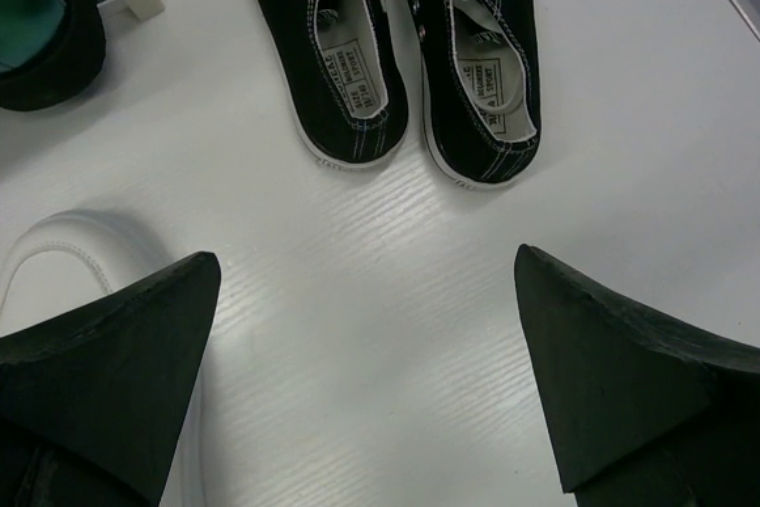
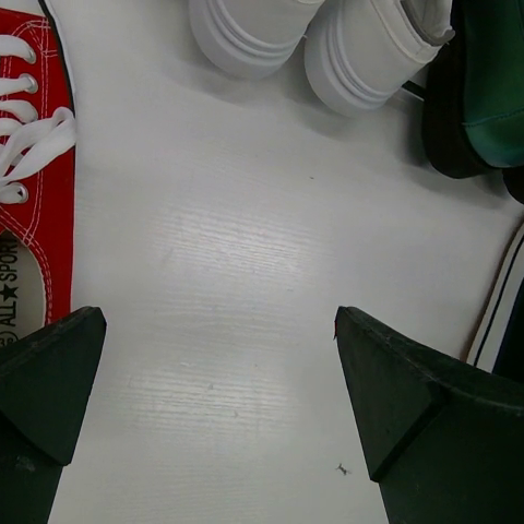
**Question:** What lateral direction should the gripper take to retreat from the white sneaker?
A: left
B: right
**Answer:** A

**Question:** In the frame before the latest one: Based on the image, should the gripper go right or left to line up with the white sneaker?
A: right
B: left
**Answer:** B

